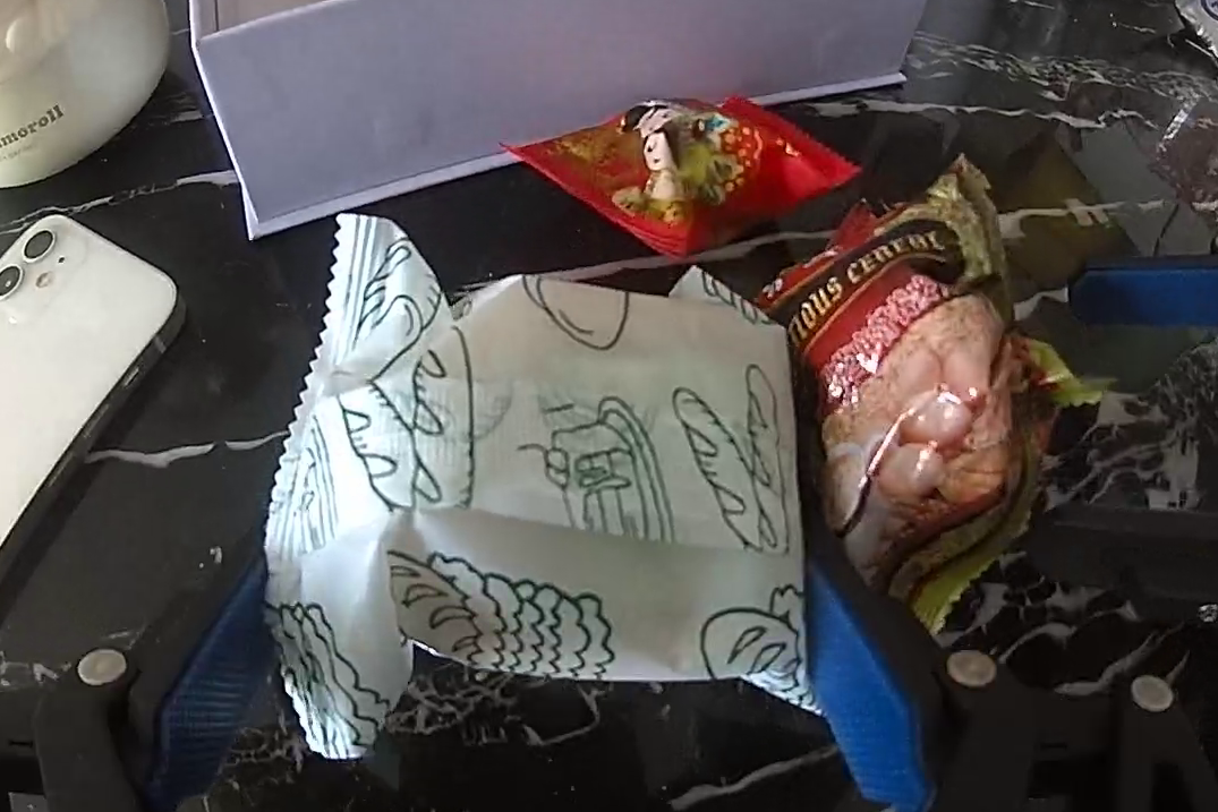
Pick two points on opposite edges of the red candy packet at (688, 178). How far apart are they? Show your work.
Physical size ≈ 3.6 cm
Edge pixels: (664, 103), (710, 247)
Size in pixels = √((710 - 664)² + (247 - 103)²) = 151 px
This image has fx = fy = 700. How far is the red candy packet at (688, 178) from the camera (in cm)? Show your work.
Distance from the camera = focal length × physical size / size in pixels = 700 × 3.6 / 151 = 16.7 cm
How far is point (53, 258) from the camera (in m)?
0.155
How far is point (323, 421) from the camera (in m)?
0.091
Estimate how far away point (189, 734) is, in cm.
6.5
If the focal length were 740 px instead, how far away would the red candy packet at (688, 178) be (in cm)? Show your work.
Distance from the camera = focal length × physical size / size in pixels = 740 × 3.6 / 151 = 17.6 cm
